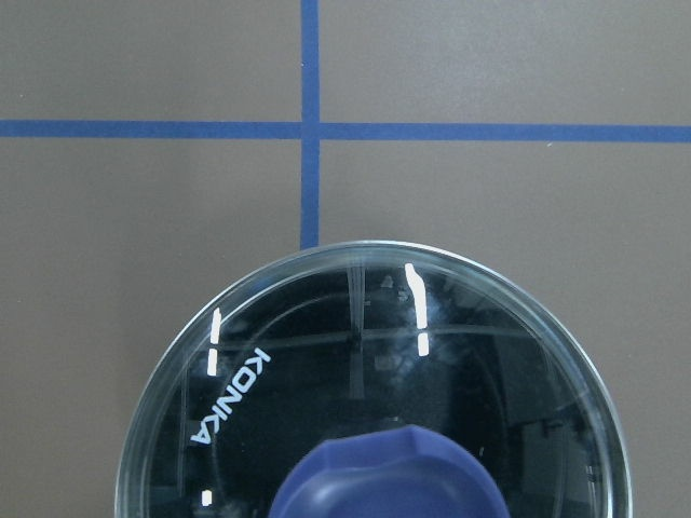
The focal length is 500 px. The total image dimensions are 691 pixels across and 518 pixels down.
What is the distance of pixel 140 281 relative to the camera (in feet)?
0.895

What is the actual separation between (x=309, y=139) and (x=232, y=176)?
1.88 inches

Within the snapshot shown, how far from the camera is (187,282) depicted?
0.898ft

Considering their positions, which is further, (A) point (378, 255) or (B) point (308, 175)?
(B) point (308, 175)

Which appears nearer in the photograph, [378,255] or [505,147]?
[378,255]

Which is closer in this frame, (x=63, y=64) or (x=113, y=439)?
(x=113, y=439)

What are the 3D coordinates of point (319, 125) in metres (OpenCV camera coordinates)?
(-0.015, -0.077, 0.285)

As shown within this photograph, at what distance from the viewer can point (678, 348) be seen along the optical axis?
10.94 inches

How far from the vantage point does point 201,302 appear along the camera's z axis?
272mm

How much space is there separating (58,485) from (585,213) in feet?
1.054

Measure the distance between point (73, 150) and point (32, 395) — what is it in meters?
0.135

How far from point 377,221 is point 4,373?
216 millimetres

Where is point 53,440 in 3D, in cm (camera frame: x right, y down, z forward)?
(-15.4, 9.5, 26.3)

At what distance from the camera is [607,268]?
0.281 metres

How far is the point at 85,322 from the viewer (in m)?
0.269

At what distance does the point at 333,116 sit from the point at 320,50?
40 mm

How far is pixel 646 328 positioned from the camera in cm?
27.9

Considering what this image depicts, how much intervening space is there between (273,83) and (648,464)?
0.971ft

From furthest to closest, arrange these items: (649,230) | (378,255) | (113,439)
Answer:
(649,230)
(113,439)
(378,255)

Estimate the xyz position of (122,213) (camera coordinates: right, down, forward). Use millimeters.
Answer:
(-123, -27, 276)

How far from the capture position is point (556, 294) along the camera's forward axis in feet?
0.915

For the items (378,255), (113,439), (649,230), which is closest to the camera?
(378,255)

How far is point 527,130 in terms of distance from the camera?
0.946ft
